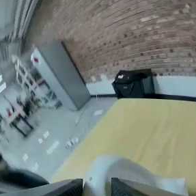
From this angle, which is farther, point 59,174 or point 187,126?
point 59,174

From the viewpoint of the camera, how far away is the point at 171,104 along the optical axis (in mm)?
312

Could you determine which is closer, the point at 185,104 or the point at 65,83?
the point at 185,104

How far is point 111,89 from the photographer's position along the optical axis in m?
2.189

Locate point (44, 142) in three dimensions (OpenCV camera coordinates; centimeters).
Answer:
(-121.3, 93.6, 201.9)

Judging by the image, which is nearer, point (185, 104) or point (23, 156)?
point (185, 104)

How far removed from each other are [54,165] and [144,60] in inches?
82.61

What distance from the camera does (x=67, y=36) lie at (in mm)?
2048

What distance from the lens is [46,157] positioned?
5.255 feet

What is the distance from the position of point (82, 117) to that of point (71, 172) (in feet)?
6.283

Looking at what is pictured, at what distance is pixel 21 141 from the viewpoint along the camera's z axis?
2615mm

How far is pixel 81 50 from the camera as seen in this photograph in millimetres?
2050

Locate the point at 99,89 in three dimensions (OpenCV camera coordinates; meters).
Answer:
(0.031, -0.203, 2.415)

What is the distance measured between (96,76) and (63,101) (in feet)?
3.515

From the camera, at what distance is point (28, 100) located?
12.911 feet

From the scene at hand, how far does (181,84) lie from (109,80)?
122.2 cm

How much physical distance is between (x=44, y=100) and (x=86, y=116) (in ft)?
7.098

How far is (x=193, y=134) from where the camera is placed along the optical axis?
0.191 metres

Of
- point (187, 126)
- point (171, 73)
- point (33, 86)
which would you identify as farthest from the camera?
point (33, 86)

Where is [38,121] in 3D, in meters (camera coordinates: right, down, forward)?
(-1.997, 0.685, 3.145)

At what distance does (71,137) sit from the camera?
177.0 cm

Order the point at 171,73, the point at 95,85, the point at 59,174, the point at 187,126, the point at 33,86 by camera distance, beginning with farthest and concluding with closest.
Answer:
the point at 33,86 > the point at 95,85 > the point at 171,73 > the point at 59,174 > the point at 187,126

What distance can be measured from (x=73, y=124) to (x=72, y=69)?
1248mm
